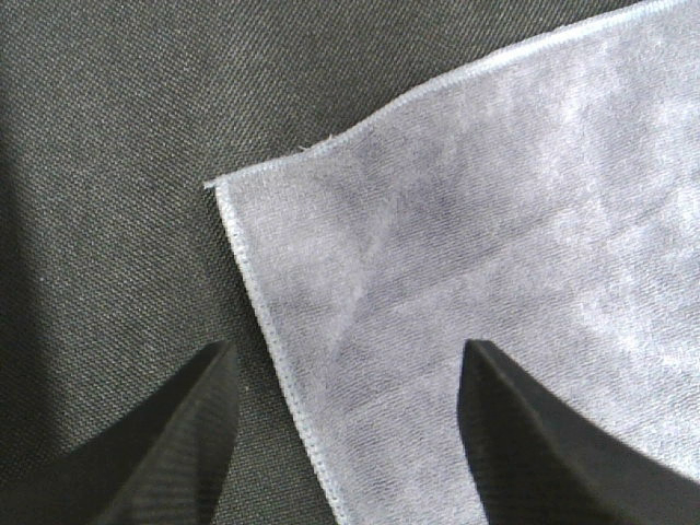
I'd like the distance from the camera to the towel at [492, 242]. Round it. 0.21 metres.
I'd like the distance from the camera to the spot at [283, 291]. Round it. 0.21 metres.
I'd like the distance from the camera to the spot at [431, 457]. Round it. 0.21 metres.
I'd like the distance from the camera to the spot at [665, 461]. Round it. 0.21 metres.
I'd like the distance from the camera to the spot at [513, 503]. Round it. 0.09 metres.
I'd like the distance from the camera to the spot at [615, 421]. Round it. 0.21 metres.
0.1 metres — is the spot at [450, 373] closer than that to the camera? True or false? False.
